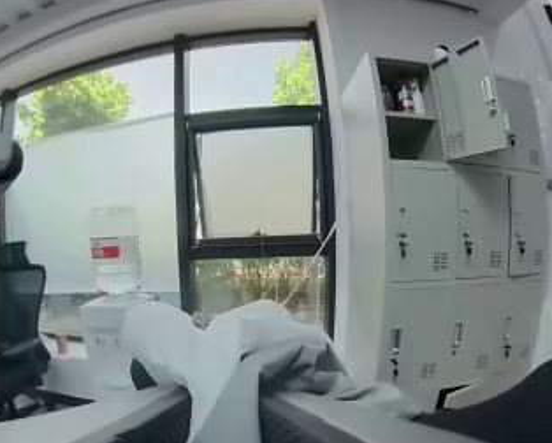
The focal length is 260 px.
* **further back: the spot at pixel 196,16 or the spot at pixel 445,315:** The spot at pixel 196,16
* **depth of the spot at pixel 23,220:** 169 cm
* **the spot at pixel 55,371 depth:** 127 cm
* **true distance the spot at pixel 196,16 to the spot at pixel 36,245:** 222 cm
* **more distant of the spot at pixel 36,245 / the spot at pixel 11,329:** The spot at pixel 36,245
* **the spot at pixel 55,371 to the spot at pixel 217,257 straight line:** 145 cm
* **the spot at pixel 217,257 depth (from camera):** 184 cm
